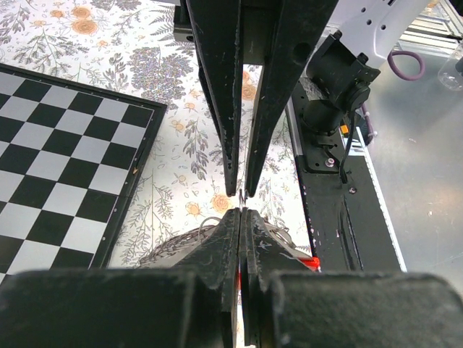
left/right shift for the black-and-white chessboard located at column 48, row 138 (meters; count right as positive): -0.248
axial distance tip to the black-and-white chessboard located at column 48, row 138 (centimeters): 20.2
